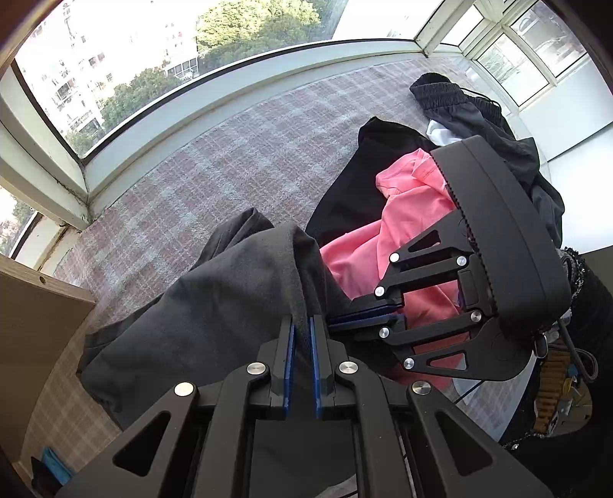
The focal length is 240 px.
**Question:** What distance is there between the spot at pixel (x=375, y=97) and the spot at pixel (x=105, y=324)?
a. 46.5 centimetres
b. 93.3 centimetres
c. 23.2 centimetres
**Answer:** a.

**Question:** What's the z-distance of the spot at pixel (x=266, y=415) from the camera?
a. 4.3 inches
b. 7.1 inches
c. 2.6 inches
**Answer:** c.

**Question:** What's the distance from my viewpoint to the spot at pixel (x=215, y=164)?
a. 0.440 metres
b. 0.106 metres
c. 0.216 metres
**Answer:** c.

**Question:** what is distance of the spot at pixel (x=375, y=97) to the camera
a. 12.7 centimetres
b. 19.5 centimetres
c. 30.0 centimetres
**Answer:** c.

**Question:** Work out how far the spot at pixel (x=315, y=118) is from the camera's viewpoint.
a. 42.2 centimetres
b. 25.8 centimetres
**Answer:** b.

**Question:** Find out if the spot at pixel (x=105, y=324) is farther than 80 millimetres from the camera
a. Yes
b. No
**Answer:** a.

